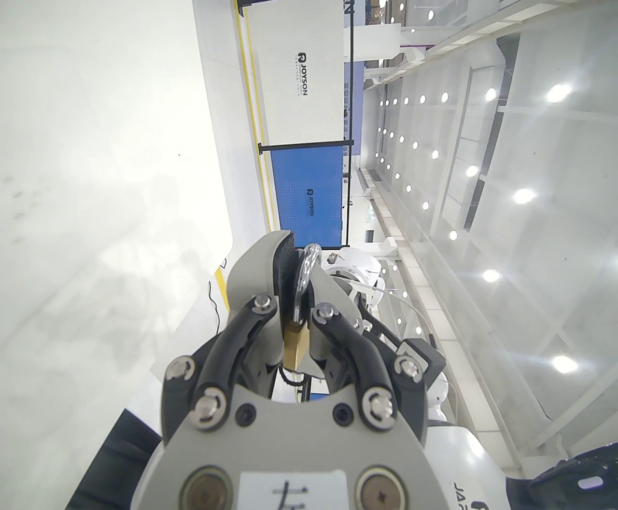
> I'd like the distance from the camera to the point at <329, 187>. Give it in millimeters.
Roughly 3117mm from the viewpoint.
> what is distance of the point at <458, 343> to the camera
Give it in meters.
The depth is 8.719m.
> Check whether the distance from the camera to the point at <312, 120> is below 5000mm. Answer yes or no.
Yes
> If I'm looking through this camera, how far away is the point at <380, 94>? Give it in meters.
Close to 11.601m.
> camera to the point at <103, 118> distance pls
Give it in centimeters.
Depth: 25.9cm.
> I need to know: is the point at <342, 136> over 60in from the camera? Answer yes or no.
Yes
